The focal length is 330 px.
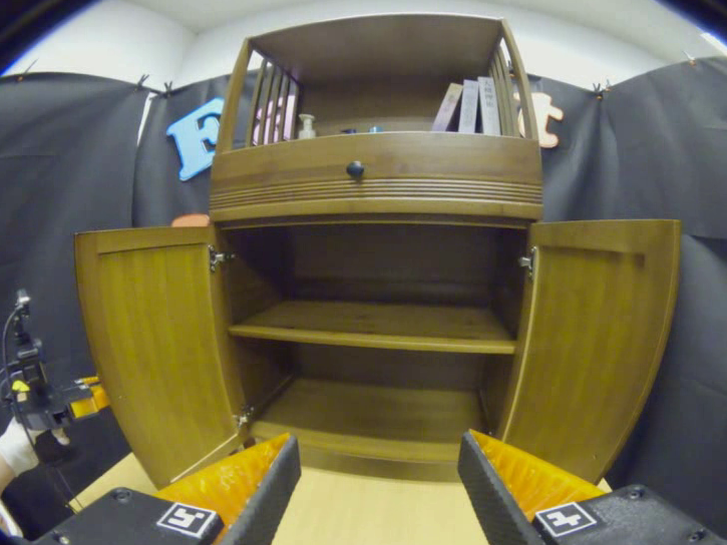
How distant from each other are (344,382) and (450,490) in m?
0.51

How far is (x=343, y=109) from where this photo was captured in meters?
0.88

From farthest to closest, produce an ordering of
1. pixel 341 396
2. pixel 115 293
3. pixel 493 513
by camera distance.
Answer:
pixel 341 396 > pixel 115 293 > pixel 493 513

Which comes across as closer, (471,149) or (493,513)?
(493,513)

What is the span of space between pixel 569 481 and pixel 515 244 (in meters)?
0.53

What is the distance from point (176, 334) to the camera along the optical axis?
1.570ft

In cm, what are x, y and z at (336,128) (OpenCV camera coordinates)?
(-8.5, -50.1, 88.5)

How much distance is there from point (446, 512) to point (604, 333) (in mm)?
497

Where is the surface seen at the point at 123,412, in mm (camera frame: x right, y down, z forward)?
(-379, 225, 347)

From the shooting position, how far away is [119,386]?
0.35 meters

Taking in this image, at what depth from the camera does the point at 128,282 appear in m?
0.38

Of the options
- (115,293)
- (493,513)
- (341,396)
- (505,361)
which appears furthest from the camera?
(341,396)

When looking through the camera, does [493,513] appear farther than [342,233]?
No

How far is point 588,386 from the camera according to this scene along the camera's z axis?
10.13 inches

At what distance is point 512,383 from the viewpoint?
473mm

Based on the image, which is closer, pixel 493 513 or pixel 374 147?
pixel 493 513

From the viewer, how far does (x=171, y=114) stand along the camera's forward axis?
97.4 centimetres

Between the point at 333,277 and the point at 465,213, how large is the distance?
0.54 metres

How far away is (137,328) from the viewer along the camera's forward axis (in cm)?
39.7

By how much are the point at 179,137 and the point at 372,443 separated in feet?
4.28

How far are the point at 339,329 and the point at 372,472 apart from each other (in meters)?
0.38

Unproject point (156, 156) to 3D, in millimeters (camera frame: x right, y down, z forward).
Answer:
(-779, -531, 963)

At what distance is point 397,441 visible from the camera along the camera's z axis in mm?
615
